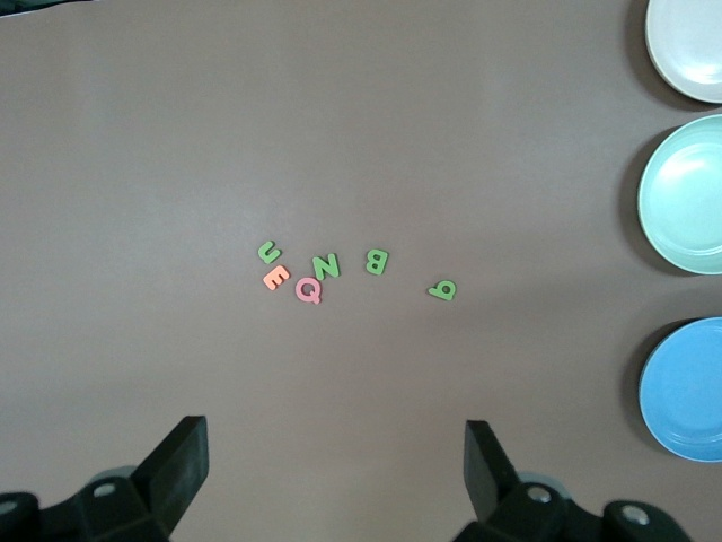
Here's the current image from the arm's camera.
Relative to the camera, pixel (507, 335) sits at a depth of 59 centimetres.
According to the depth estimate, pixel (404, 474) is 61 centimetres from the camera.
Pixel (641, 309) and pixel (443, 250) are 28 centimetres apart.
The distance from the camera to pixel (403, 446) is 61 centimetres.
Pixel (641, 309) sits 59 centimetres from the camera.
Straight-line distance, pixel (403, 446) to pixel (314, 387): 15 centimetres.
